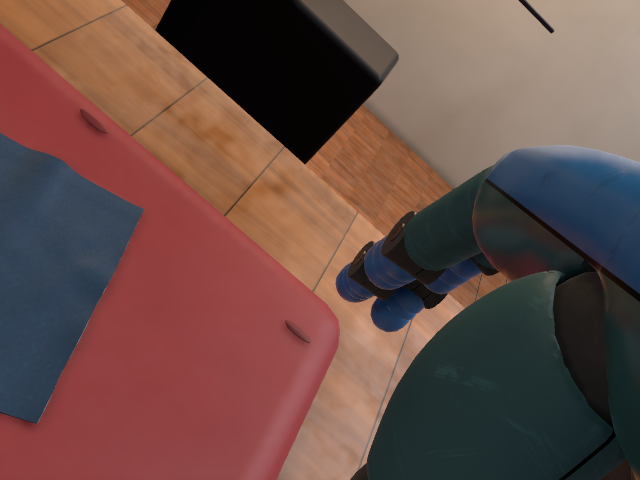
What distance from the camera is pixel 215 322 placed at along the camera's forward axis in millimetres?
449

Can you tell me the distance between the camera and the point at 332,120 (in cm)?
145.4

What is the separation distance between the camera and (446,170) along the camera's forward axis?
2.49m

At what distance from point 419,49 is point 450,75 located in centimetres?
15.0

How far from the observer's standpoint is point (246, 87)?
1.49m

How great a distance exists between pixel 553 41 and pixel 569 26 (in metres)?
0.07

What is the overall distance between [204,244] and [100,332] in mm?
116

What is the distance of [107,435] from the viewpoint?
0.36 m

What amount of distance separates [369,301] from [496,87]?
176.9 centimetres

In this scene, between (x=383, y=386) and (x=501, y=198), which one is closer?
(x=501, y=198)

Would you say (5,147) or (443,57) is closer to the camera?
(5,147)

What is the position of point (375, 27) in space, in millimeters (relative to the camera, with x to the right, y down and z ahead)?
(206, -789, 2250)

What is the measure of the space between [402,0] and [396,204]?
2.383 feet

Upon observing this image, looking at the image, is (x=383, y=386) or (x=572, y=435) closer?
(x=572, y=435)

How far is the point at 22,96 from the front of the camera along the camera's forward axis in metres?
0.45

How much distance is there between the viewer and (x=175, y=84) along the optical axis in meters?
0.67

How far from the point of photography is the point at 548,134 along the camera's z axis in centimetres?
225.1

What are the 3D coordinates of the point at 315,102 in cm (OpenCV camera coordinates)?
(-1.1, -32.7, 144.2)

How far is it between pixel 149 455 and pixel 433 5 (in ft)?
6.78

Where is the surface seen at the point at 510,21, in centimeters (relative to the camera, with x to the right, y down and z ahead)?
(65.2, -74.7, 207.2)

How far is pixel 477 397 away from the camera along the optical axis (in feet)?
0.27

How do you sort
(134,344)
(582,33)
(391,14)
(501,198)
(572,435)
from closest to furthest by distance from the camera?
(572,435), (501,198), (134,344), (582,33), (391,14)

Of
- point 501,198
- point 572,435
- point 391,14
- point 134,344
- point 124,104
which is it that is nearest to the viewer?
point 572,435
